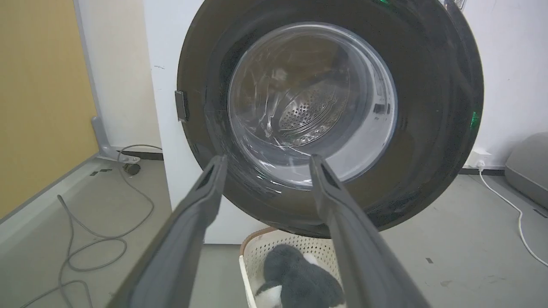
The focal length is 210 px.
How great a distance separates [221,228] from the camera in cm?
60.7

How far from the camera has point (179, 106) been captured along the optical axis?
1.333ft

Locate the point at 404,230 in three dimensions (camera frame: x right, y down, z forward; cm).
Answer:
(50.9, 31.5, 79.3)

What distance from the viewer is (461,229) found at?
0.815m

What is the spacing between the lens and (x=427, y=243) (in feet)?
2.446

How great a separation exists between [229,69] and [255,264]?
0.498 meters

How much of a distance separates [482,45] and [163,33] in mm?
1284

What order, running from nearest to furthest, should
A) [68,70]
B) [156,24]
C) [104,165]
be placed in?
1. [156,24]
2. [68,70]
3. [104,165]

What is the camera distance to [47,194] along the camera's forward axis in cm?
73.3

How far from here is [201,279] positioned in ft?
1.854

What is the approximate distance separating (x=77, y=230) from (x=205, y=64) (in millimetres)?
740

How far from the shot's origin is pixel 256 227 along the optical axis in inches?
24.03

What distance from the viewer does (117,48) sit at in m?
0.831

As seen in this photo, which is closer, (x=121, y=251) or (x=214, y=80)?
(x=214, y=80)

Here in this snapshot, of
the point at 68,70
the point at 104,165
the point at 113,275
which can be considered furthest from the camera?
the point at 104,165

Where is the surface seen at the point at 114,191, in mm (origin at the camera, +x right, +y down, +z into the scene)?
(-662, 179, 853)

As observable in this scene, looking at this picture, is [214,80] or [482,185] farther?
[482,185]

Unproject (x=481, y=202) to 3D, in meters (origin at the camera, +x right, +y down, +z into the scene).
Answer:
(1.033, 0.263, 0.983)

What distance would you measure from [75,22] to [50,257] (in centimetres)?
83.4

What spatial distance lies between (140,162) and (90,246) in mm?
506

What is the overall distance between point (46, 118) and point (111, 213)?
412 mm

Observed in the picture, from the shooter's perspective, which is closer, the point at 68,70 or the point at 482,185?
the point at 68,70

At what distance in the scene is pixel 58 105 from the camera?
742mm
